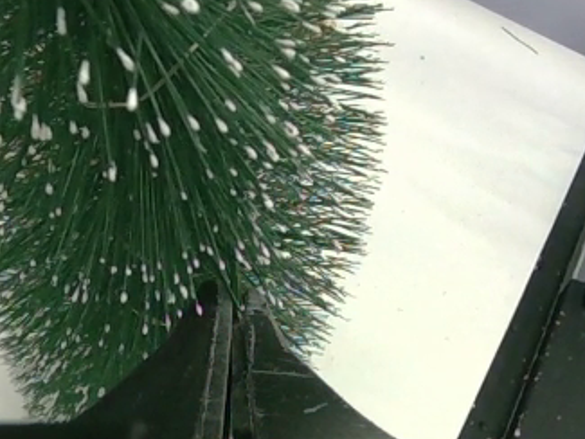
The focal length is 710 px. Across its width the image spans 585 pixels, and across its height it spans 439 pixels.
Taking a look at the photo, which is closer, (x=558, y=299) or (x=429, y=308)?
(x=429, y=308)

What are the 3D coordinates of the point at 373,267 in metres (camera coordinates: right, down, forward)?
(0.055, 0.033, 0.500)

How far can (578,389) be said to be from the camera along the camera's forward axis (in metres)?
0.468

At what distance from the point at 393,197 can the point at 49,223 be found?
0.422 meters

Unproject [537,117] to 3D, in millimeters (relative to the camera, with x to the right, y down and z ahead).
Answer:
(227, -95, 677)

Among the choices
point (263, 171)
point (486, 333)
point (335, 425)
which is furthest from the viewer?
point (486, 333)

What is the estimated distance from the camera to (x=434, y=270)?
0.512m

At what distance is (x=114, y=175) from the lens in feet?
0.464

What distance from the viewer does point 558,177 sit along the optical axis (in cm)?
62.4

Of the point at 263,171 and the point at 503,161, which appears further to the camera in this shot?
the point at 503,161

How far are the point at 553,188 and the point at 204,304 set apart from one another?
21.12 inches

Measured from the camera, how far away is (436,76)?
682 millimetres

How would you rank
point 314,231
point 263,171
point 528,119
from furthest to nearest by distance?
1. point 528,119
2. point 314,231
3. point 263,171

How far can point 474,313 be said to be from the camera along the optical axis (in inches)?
19.51

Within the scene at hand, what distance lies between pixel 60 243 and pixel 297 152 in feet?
0.188

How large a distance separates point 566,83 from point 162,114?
67.7cm

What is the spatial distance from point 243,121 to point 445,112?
1.736 ft

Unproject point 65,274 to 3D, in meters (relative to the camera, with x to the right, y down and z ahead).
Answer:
(-0.053, 0.013, 0.160)

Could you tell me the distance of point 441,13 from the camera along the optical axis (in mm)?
768

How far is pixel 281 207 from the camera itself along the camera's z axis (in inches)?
6.39

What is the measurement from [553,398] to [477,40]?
418 millimetres

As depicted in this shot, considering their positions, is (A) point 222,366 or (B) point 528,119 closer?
(A) point 222,366

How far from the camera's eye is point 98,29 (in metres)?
0.123
